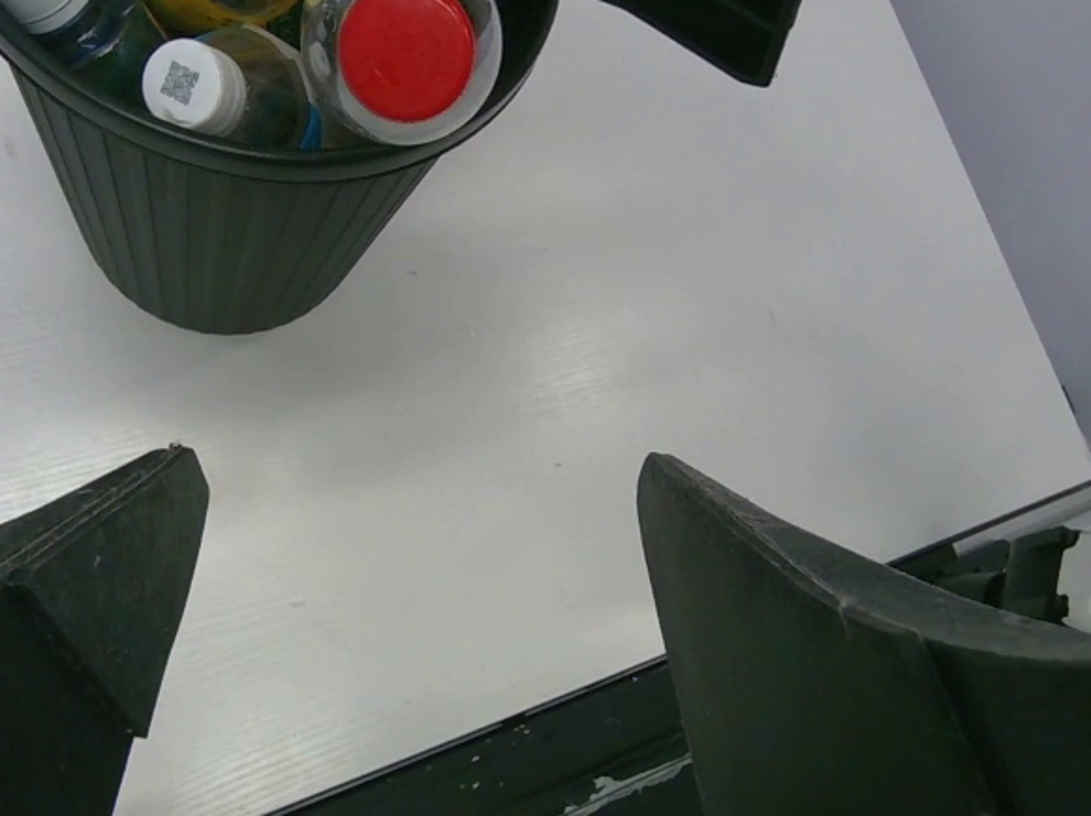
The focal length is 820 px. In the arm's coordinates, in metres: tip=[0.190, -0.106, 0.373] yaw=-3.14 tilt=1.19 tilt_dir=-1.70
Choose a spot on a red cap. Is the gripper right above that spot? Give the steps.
Red cap: at (406, 36)
Spot straight below the gripper: (251, 564)
Offset right in the picture ≈ -0.002 m
Offset up in the picture ≈ 0.098 m
Picture right, in the arm's axes = (cos(yaw), sin(yaw)) = (cos(-3.14), sin(-3.14)) = (-1.000, -0.002)
Picture up, in the arm's axes = (-sin(yaw), cos(yaw)) = (0.002, -1.000)
Move = offset right * picture right + offset up * picture up = -0.002 * (-1.000, -0.002) + 0.098 * (0.002, -1.000) = (0.002, -0.098) m
Goal = tip + move = (0.190, -0.106) + (0.002, -0.098) = (0.192, -0.204) m
Distance to move = sqrt(0.002^2 + (-0.098)^2) = 0.098 m
Lined up (within 0.02 m)? 0.098 >= 0.02, so no
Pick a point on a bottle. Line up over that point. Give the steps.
Bottle: at (85, 23)
Spot straight below the gripper: (251, 564)
Offset right in the picture ≈ -0.093 m
Offset up in the picture ≈ 0.185 m
Picture right, in the arm's axes = (cos(yaw), sin(yaw)) = (cos(-3.14), sin(-3.14)) = (-1.000, -0.002)
Picture up, in the arm's axes = (-sin(yaw), cos(yaw)) = (0.002, -1.000)
Move = offset right * picture right + offset up * picture up = -0.093 * (-1.000, -0.002) + 0.185 * (0.002, -1.000) = (0.093, -0.185) m
Goal = tip + move = (0.190, -0.106) + (0.093, -0.185) = (0.283, -0.291) m
Distance to move = sqrt(0.093^2 + (-0.185)^2) = 0.207 m
Lined up to begin with (within 0.02 m)? 0.207 >= 0.02, so no
